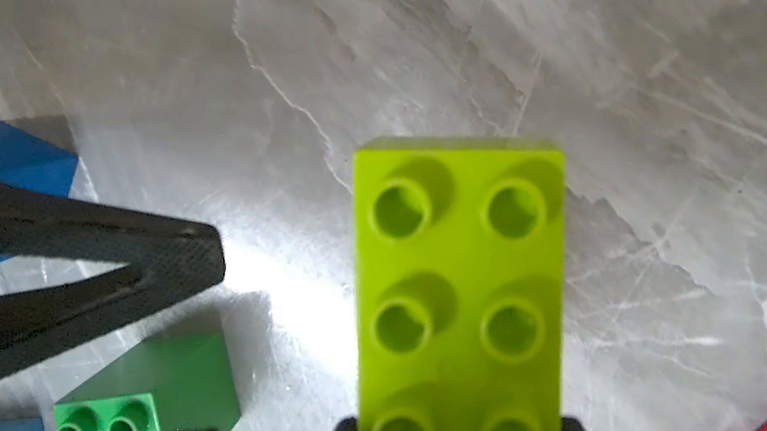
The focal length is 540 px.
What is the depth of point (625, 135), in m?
0.172
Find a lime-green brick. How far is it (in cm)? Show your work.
Pixel: (459, 206)
Endpoints: (359, 356), (560, 356)
Apparent size = 560 - 359 = 201 px
True size ≈ 3.0 cm
Depth = focal length * true size / apparent size = 540 * 3.0 / 201 = 8.1 cm
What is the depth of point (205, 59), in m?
0.180
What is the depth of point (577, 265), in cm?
17.7
